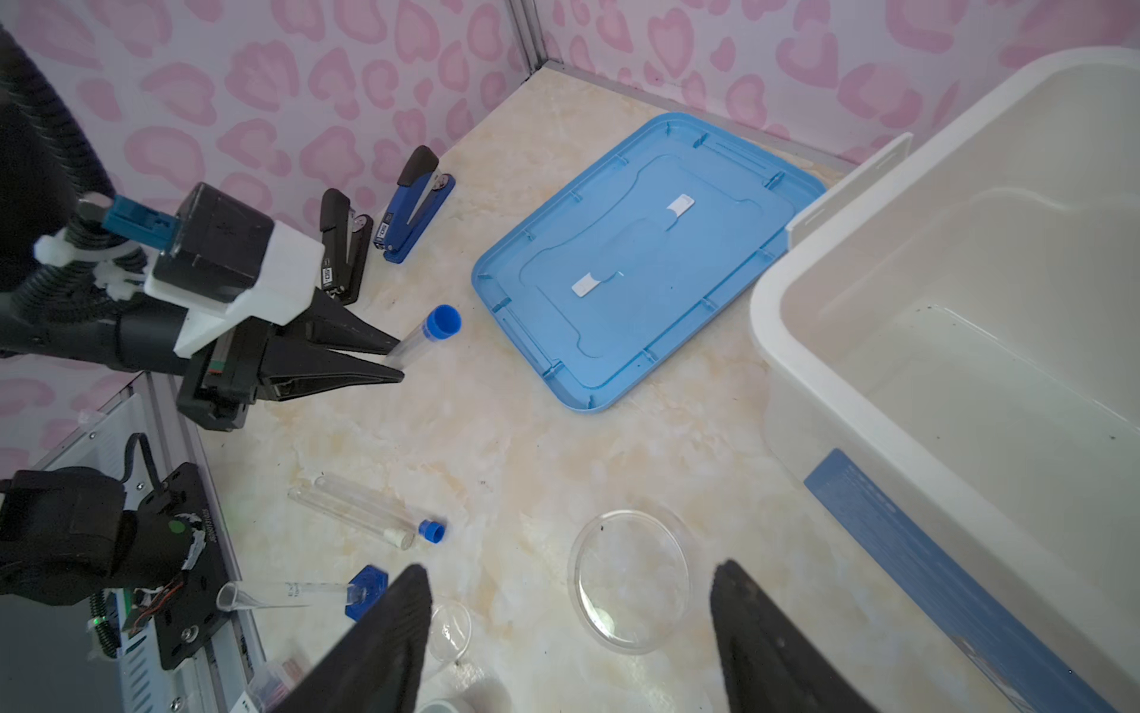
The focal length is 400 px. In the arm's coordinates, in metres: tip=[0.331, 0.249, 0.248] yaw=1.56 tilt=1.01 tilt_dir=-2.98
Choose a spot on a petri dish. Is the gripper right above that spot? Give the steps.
Petri dish: pixel (631, 577)
Where the gripper would land: (649, 596)
Offset right in the picture ≈ -0.012 m
Offset up in the picture ≈ 0.012 m
Picture right, in the arm's axes = (cos(yaw), sin(yaw)) = (cos(1.56), sin(1.56)) = (0.011, 1.000)
Picture up, in the arm's axes = (-sin(yaw), cos(yaw)) = (-1.000, 0.011)
Move = offset right · picture right + offset up · picture up = -0.012 · (0.011, 1.000) + 0.012 · (-1.000, 0.011) = (-0.012, -0.012) m
New position = tip + move = (0.331, 0.249) + (-0.012, -0.012) = (0.319, 0.237) m
Distance to move = √((-0.012)² + (-0.012)²) = 0.017 m
Lined up (within 0.02 m)? 0.017 < 0.02, so yes
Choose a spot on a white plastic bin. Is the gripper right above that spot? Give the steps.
White plastic bin: pixel (947, 318)
Where the gripper would land: (649, 596)
Offset right in the picture ≈ 0.262 m
Offset up in the picture ≈ 0.182 m
Picture right, in the arm's axes = (cos(yaw), sin(yaw)) = (cos(1.56), sin(1.56)) = (0.011, 1.000)
Picture up, in the arm's axes = (-sin(yaw), cos(yaw)) = (-1.000, 0.011)
Move = offset right · picture right + offset up · picture up = 0.262 · (0.011, 1.000) + 0.182 · (-1.000, 0.011) = (-0.179, 0.264) m
New position = tip + move = (0.331, 0.249) + (-0.179, 0.264) = (0.152, 0.513) m
Distance to move = √((-0.179)² + 0.264²) = 0.319 m
Lined up (within 0.02 m)? 0.319 ≥ 0.02, so no
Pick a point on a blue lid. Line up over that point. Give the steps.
Blue lid: pixel (619, 268)
Where the gripper would land: (649, 596)
Offset right in the picture ≈ 0.001 m
Offset up in the picture ≈ 0.290 m
Picture right, in the arm's axes = (cos(yaw), sin(yaw)) = (cos(1.56), sin(1.56)) = (0.011, 1.000)
Picture up, in the arm's axes = (-sin(yaw), cos(yaw)) = (-1.000, 0.011)
Move = offset right · picture right + offset up · picture up = 0.001 · (0.011, 1.000) + 0.290 · (-1.000, 0.011) = (-0.290, 0.004) m
New position = tip + move = (0.331, 0.249) + (-0.290, 0.004) = (0.041, 0.253) m
Distance to move = √((-0.290)² + 0.004²) = 0.290 m
Lined up to begin with (within 0.02 m)? 0.290 ≥ 0.02, so no
